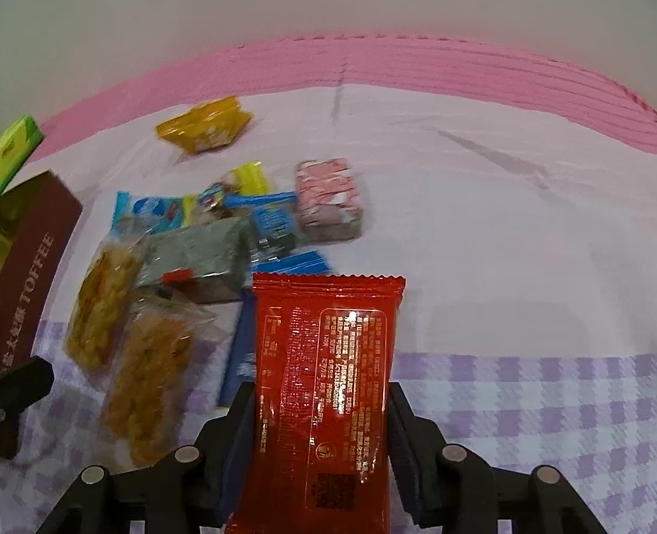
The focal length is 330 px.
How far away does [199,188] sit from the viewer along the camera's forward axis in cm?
20.4

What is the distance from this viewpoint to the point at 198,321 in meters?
0.151

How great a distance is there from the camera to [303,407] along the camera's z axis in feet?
0.327

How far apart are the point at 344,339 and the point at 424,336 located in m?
0.043

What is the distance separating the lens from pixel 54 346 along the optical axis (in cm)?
15.5

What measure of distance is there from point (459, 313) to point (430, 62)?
26.4 centimetres

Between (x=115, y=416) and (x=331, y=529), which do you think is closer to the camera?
(x=331, y=529)

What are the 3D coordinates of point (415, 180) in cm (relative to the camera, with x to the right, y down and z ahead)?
(5.0, -5.1, 18.2)

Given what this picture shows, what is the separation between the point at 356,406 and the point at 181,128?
22.0 cm

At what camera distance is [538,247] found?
150 millimetres

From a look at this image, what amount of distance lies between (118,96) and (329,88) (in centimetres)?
32.5

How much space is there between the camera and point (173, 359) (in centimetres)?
13.3

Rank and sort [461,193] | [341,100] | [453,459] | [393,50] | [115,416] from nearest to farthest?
[453,459], [115,416], [461,193], [341,100], [393,50]

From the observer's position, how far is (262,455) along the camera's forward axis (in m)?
0.092

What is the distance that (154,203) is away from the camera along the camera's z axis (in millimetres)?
191

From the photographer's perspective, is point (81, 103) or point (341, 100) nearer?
point (341, 100)

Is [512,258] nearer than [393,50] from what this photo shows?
Yes

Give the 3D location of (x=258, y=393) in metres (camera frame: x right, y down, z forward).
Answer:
(-0.023, 0.042, 0.102)

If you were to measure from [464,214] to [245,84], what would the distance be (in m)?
0.245

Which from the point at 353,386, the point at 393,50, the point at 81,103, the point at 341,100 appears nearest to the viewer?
the point at 353,386

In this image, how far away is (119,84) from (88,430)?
19.66 inches

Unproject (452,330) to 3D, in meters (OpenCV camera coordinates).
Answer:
(0.054, 0.026, 0.134)

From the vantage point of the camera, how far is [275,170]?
0.201 metres
